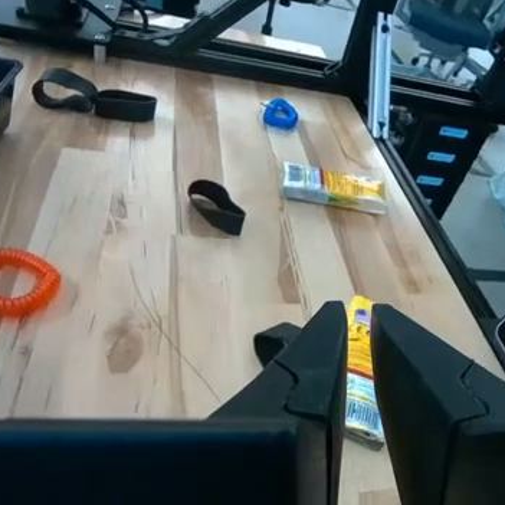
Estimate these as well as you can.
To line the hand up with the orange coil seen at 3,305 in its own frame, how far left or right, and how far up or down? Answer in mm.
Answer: Left by 183 millimeters / down by 61 millimeters
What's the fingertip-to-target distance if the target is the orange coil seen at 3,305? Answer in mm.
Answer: 234 millimeters
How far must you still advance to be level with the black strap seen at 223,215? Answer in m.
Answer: 0.244 meters
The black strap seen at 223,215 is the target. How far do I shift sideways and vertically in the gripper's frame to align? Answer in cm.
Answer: Left by 8.0 centimeters / down by 4.0 centimeters
